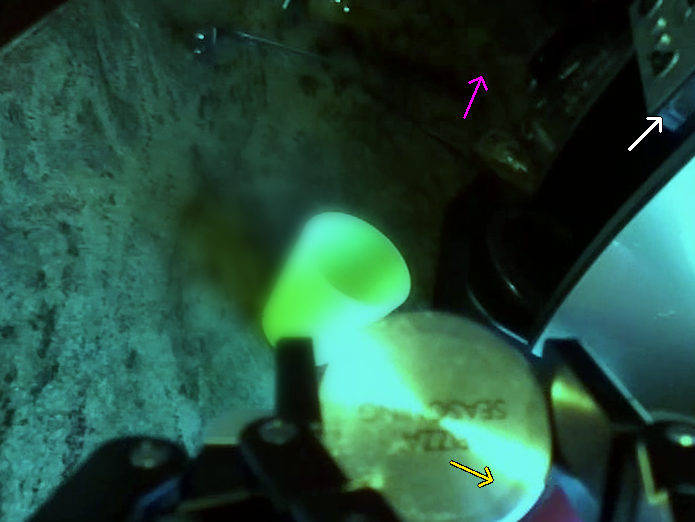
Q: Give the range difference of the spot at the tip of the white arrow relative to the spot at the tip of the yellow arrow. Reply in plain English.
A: Around 40.2 centimeters deeper.
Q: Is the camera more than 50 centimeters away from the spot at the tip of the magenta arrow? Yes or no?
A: yes
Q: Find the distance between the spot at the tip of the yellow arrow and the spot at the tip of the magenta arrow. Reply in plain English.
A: I'd say 88.2 centimeters.
